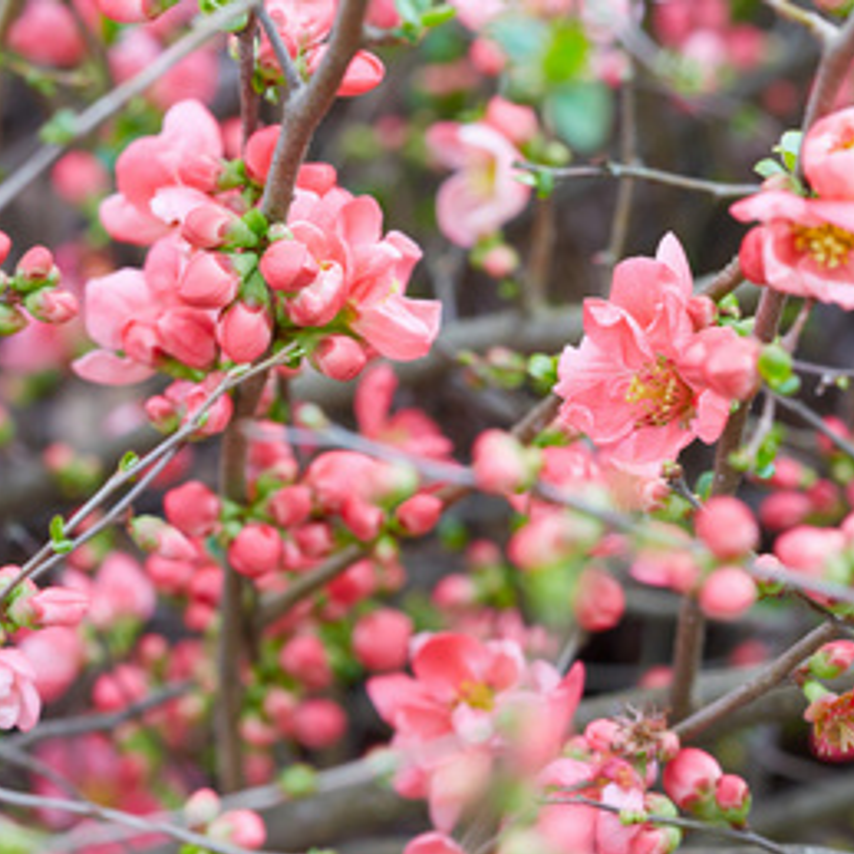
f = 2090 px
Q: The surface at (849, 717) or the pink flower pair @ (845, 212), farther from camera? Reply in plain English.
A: The surface at (849, 717) sits farther back.
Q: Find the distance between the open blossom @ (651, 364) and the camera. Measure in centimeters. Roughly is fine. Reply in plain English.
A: That's 41 cm.
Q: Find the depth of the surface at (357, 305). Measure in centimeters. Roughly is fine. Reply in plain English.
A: I'd estimate 42 cm.
